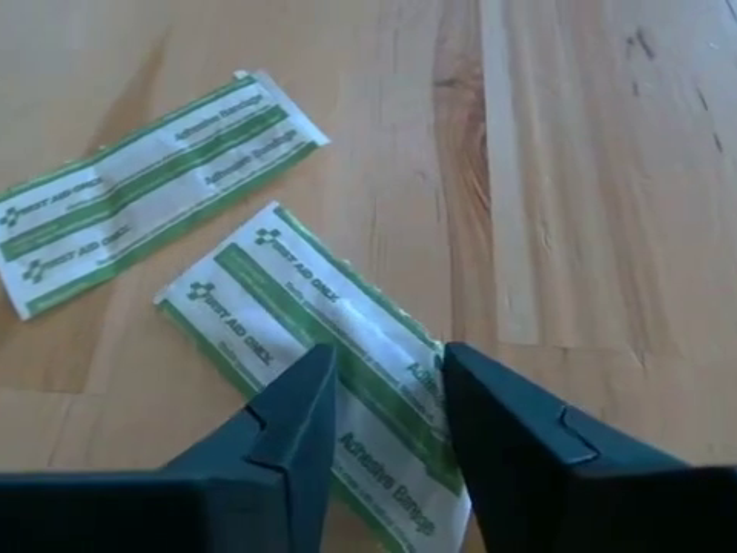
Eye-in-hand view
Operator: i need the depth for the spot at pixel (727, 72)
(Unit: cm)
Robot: 11.5 centimeters.
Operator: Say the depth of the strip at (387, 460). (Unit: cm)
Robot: 7.8 centimeters.
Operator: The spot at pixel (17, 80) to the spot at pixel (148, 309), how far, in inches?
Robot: 2.6 inches.
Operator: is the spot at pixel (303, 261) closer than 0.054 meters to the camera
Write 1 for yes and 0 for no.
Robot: 0
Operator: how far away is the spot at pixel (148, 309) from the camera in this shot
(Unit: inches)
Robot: 3.4 inches.
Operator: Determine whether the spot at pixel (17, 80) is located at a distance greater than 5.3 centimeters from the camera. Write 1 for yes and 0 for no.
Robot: 1
